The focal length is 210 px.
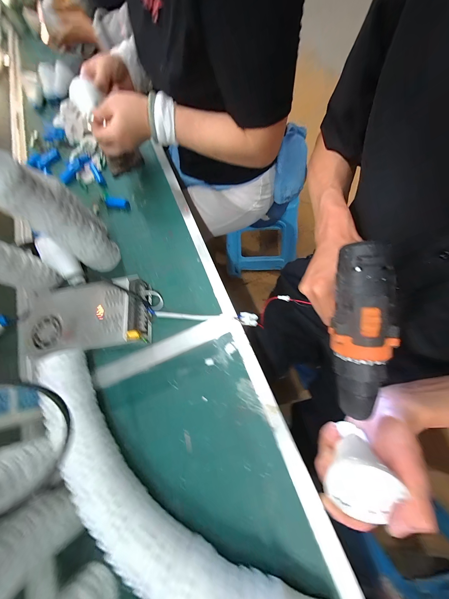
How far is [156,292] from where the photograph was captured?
396 millimetres

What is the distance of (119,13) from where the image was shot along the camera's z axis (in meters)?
0.571

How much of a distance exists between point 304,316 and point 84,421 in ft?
1.422

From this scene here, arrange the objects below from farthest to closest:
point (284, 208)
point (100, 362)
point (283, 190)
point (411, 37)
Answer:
point (284, 208), point (283, 190), point (100, 362), point (411, 37)

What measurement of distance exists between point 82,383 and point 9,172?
1.003ft

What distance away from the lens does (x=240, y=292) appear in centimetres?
117.2

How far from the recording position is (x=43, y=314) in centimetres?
38.0

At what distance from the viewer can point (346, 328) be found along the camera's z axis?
204mm

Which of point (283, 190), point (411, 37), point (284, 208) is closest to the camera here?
point (411, 37)

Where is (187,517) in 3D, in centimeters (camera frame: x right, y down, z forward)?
(-5.1, 30.1, 28.8)

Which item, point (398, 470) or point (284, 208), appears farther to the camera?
point (284, 208)

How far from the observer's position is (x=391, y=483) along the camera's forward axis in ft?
0.666

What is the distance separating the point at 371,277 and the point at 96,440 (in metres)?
0.405

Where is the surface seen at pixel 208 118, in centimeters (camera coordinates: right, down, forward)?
(-3.0, -32.9, 38.0)

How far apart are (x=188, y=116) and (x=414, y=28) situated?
1.080 ft

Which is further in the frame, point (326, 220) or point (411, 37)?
point (326, 220)

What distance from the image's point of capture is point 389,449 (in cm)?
20.8

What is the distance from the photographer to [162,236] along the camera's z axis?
0.450 m

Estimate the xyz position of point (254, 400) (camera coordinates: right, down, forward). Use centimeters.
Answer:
(4.6, 15.6, 32.1)

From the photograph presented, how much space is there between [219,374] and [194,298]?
14.3 centimetres

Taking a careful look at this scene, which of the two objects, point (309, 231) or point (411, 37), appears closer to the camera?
point (411, 37)

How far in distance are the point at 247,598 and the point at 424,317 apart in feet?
1.215

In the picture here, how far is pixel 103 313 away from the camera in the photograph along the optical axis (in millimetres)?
355
